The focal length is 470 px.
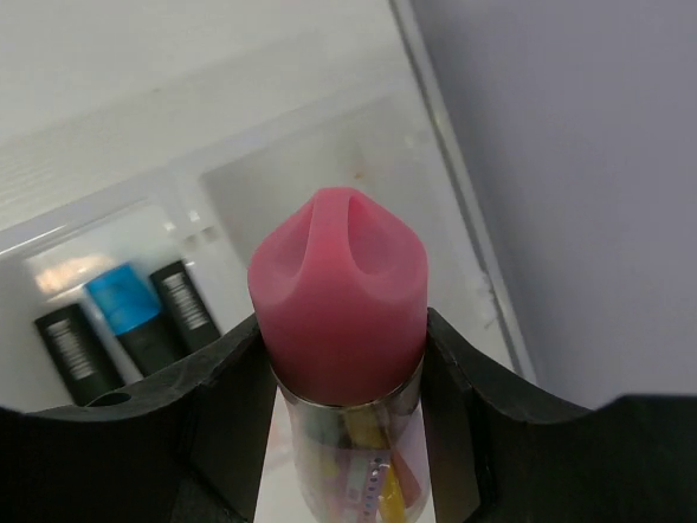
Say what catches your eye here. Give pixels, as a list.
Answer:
- pink-capped clear glue-stick tube [339,286]

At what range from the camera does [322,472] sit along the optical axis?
13.5 cm

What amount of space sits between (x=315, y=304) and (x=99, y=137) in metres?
0.217

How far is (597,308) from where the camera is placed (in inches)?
12.00

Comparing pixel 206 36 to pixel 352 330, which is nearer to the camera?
pixel 352 330

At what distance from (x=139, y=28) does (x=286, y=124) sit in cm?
9.3

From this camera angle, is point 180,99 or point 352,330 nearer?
point 352,330

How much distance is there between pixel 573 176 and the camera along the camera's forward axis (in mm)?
272

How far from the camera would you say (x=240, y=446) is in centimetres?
10.1

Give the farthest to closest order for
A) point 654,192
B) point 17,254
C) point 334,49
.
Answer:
point 334,49
point 17,254
point 654,192

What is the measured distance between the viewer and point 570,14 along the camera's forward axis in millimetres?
226

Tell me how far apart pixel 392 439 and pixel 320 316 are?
49 mm

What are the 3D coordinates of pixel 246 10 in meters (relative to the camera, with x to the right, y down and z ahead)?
(-0.059, -0.146, 0.268)

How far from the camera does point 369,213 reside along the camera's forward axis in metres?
0.110

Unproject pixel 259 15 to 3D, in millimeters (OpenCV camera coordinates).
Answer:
(-52, -143, 270)

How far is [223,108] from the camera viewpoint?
27.0 centimetres

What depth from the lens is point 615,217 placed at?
0.256 meters

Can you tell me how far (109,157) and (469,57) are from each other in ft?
0.759
